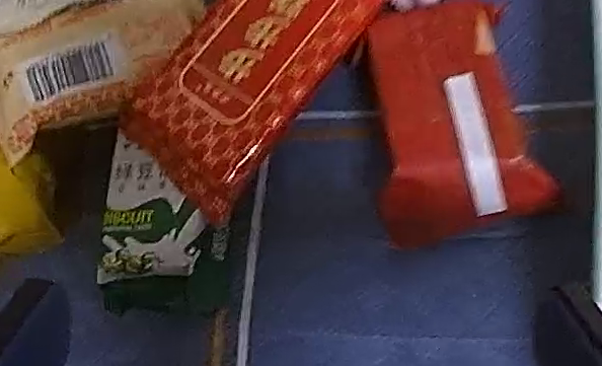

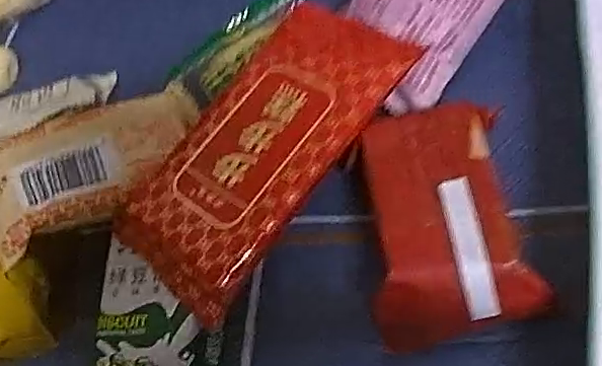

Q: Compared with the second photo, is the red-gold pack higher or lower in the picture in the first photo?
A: Higher
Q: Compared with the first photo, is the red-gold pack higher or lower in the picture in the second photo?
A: Lower
